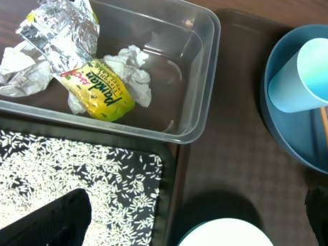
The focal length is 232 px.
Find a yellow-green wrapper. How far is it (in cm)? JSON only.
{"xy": [99, 90], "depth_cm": 24.5}
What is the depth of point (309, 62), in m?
0.284
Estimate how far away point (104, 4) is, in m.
0.225
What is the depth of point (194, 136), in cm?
19.0
